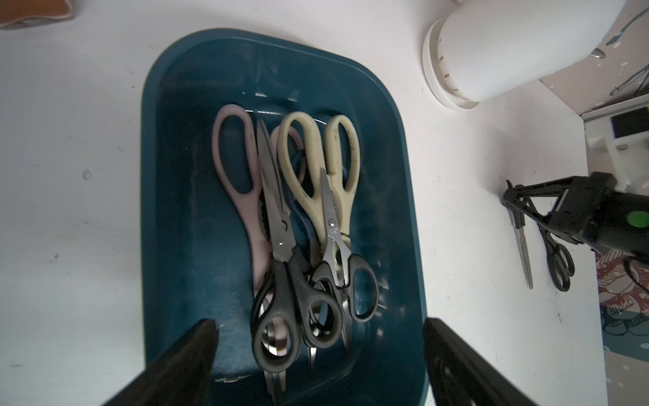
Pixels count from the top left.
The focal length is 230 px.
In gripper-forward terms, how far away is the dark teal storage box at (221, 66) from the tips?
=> The dark teal storage box at (221, 66): 9.5 cm.
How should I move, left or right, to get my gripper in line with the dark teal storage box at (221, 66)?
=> Should be left.
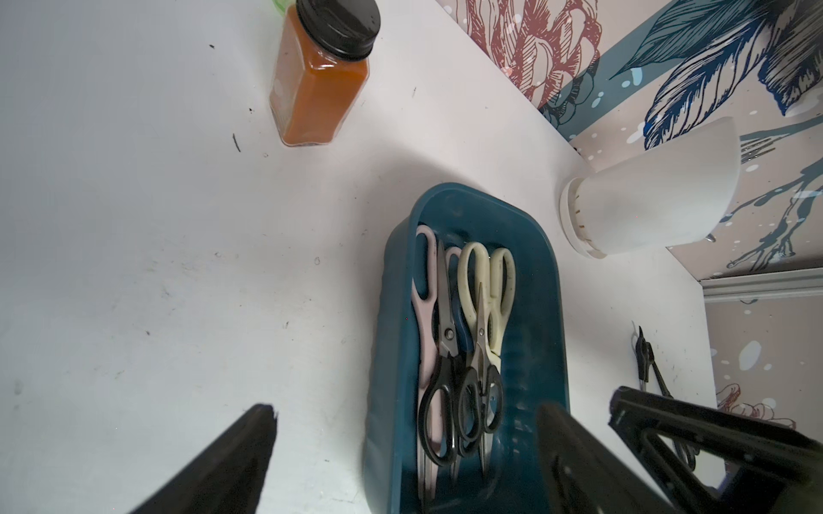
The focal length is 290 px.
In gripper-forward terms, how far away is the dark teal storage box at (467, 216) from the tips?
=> The dark teal storage box at (467, 216): 18.4 cm.
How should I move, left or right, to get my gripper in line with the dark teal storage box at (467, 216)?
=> Should be right.
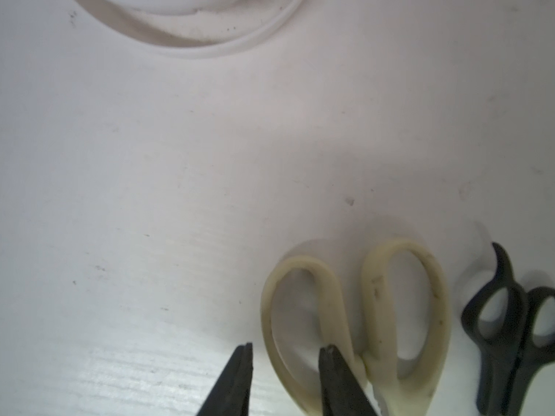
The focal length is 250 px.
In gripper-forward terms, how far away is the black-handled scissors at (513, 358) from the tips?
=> The black-handled scissors at (513, 358): 1.2 cm.
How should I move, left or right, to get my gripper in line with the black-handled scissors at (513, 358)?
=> Should be right.
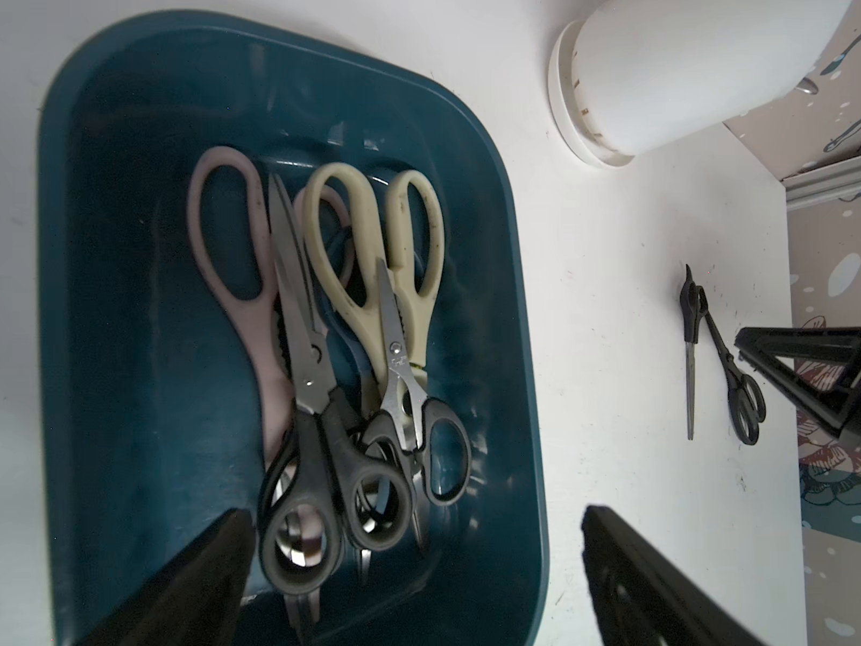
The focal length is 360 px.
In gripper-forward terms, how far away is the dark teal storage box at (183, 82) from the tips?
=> The dark teal storage box at (183, 82): 8.2 cm.
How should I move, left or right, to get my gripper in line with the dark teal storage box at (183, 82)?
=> Should be left.
